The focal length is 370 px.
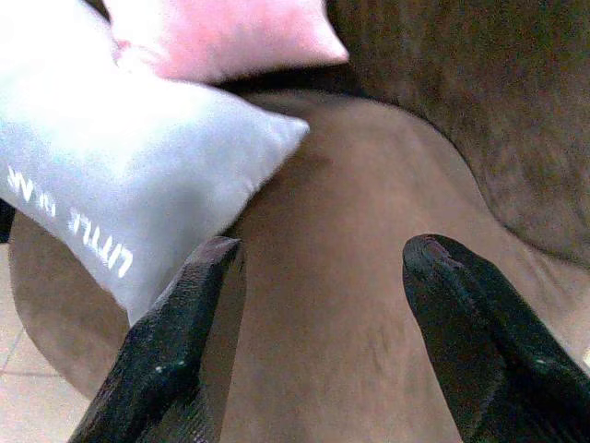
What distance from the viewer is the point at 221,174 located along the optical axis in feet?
1.068

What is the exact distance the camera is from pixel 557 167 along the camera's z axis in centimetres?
35.8

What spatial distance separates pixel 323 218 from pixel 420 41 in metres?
0.257

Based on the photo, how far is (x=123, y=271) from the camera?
0.331 meters

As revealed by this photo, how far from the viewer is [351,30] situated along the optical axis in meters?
0.493

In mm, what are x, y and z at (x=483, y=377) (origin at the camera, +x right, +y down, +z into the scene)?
(33, 28, 66)

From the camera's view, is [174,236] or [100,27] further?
[100,27]

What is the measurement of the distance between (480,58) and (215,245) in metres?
0.436

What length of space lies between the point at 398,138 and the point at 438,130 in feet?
0.197

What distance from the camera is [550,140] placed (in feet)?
1.167

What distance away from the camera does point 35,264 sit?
0.504 meters

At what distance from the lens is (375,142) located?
1.623 ft

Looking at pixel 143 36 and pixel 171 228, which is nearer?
pixel 171 228

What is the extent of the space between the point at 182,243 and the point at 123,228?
5.1 cm

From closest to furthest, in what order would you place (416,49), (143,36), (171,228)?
(171,228) → (143,36) → (416,49)

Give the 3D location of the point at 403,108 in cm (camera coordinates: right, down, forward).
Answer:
(15.8, -15.9, 54.3)

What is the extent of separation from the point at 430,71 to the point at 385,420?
410 mm

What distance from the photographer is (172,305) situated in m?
0.067

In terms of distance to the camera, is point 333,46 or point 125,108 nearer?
point 125,108

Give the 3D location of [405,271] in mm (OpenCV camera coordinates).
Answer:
(31, 15, 105)

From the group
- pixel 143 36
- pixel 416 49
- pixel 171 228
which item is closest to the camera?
pixel 171 228

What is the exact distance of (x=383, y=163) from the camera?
470 mm

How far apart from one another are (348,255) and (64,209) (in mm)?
274
